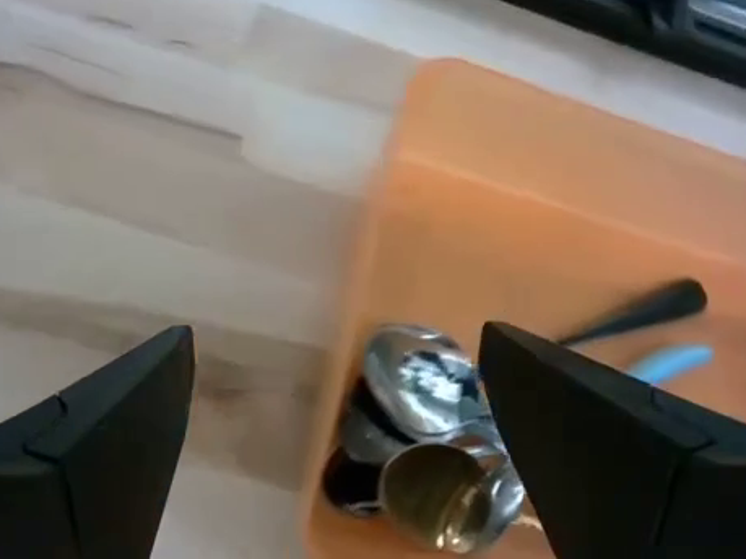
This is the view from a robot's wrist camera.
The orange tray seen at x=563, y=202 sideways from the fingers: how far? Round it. right: 12 centimeters
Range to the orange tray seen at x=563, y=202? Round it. about 27 centimeters
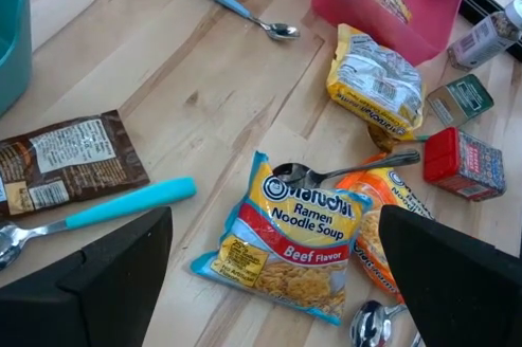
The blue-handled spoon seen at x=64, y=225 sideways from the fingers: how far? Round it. left: 15 centimeters
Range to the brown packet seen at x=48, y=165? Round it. about 27 centimeters
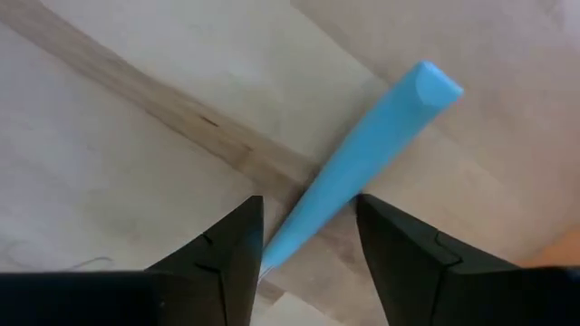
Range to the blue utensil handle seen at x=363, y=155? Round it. about 9 centimeters
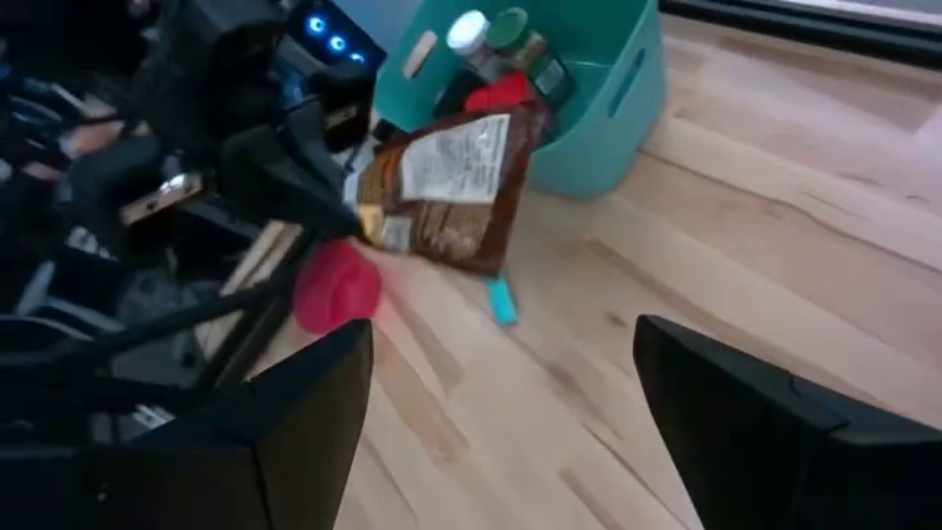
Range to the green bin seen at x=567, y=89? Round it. about 50 centimeters
